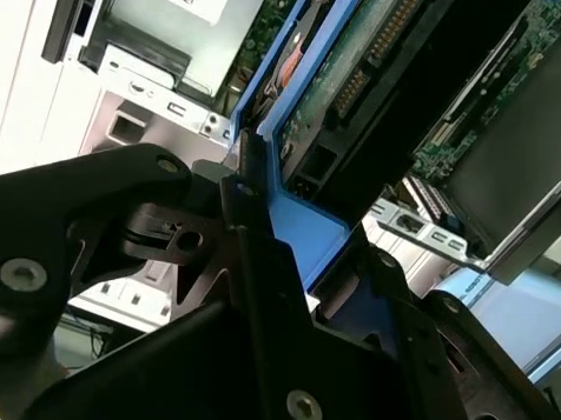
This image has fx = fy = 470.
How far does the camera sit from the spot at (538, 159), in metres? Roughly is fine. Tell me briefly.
Approximately 0.36 m.
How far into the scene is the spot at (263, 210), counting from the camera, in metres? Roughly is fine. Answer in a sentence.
It's about 0.12 m away.
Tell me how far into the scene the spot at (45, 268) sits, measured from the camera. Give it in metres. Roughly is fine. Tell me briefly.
Roughly 0.07 m.
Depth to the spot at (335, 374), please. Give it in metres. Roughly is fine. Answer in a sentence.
The depth is 0.08 m.
